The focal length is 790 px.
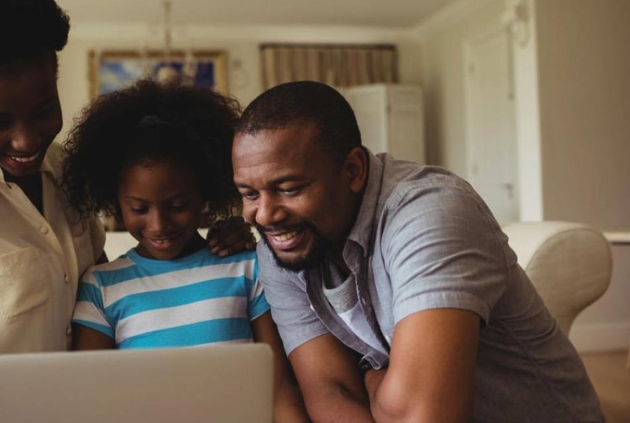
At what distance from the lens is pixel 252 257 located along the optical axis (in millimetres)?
1333

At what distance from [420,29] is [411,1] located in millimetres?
1144

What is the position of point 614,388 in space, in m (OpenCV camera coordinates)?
(1.40, 0.83, 3.74)

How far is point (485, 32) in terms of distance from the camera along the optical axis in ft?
23.7

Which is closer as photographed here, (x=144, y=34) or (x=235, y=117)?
(x=235, y=117)

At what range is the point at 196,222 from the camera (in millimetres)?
1360

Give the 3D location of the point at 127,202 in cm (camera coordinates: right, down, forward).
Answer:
(-31, -2, 132)

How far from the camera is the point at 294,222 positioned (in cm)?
112

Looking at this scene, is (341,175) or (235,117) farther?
(235,117)

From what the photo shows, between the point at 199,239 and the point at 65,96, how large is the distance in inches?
285

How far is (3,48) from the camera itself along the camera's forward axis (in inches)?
45.1

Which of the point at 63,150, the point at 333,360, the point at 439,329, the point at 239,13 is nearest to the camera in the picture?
the point at 439,329

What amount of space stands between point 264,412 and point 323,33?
812cm

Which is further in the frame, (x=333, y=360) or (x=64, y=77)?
(x=64, y=77)

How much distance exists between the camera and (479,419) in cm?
114

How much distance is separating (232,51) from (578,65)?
4.65 meters

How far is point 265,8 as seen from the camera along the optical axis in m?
7.55

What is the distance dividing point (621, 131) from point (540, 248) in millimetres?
3062

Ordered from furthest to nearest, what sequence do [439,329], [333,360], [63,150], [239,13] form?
[239,13], [63,150], [333,360], [439,329]

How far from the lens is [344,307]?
1166 mm

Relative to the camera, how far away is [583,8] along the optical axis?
447 cm

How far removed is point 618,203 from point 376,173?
3741 mm

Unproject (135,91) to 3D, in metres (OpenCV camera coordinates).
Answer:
(-0.33, -0.22, 1.48)
